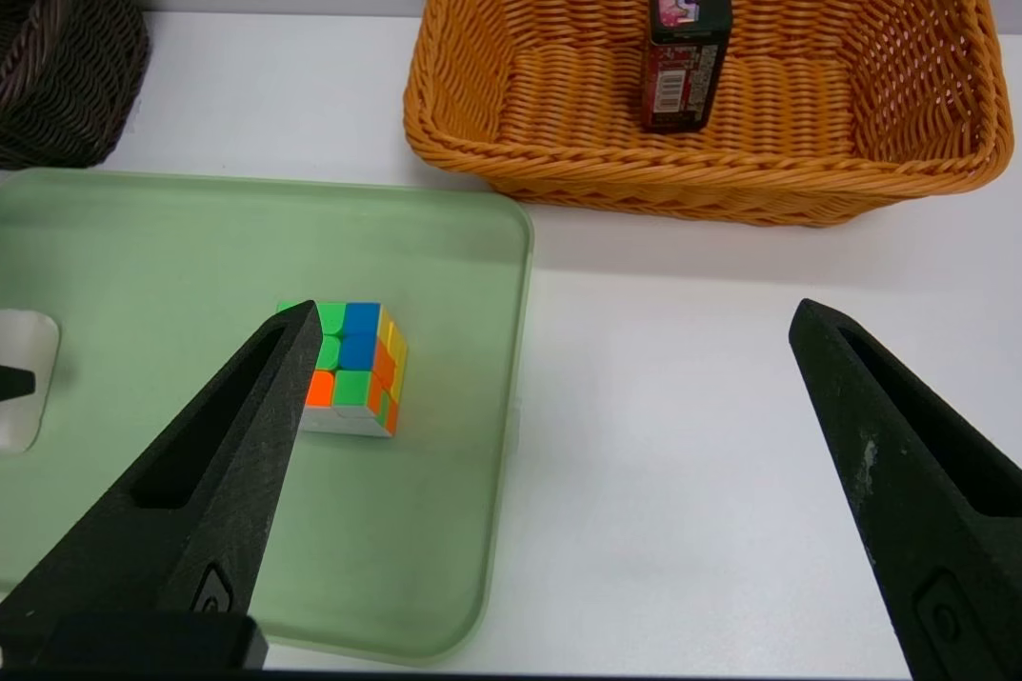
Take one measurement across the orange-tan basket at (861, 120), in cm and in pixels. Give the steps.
True span ≈ 29.6 cm
Edges: (405, 112), (1009, 112)
Apparent span = 1009 - 405 = 604 px
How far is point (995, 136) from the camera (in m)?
0.29
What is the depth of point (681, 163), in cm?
29.8
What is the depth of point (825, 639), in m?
0.29
